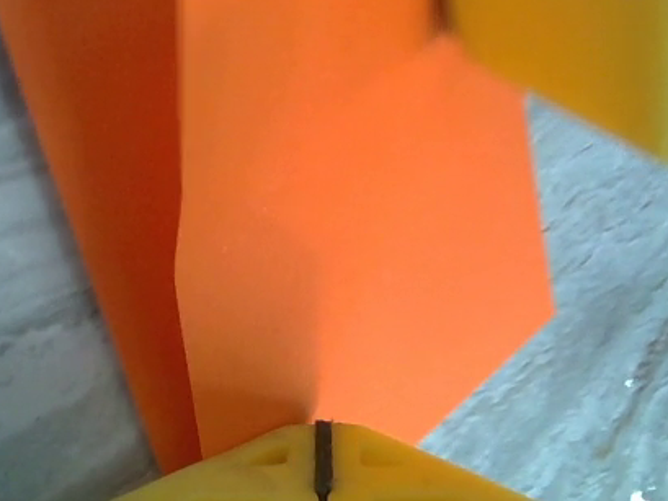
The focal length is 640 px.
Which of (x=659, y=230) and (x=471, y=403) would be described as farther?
(x=659, y=230)

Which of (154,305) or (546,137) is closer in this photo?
(154,305)

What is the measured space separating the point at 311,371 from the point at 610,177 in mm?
102

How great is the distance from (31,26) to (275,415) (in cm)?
5.9

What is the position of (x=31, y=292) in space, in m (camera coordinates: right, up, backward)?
(-0.033, -0.005, -0.069)

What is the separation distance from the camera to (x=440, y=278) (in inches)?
4.50

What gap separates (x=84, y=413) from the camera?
7.5 cm

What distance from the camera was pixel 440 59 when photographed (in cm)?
10.5

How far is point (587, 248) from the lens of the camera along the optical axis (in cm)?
15.5

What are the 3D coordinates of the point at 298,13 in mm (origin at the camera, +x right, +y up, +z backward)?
(-5, 32, -86)

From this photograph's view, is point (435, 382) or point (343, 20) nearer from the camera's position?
point (343, 20)

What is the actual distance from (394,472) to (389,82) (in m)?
0.057

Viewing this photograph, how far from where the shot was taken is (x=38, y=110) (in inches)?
2.60

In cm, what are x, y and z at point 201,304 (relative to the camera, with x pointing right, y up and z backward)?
(-1.7, -0.7, -8.2)

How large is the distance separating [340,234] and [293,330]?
1.6cm

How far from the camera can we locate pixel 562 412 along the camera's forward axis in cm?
15.6

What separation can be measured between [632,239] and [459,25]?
0.338ft

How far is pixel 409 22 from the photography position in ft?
0.326

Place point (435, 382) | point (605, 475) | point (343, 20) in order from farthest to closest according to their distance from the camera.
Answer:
point (605, 475), point (435, 382), point (343, 20)

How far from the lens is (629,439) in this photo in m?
0.186

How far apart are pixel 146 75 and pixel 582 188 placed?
0.111m

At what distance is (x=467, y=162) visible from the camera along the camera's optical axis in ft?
0.377

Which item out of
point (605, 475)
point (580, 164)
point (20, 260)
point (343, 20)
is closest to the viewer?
point (20, 260)
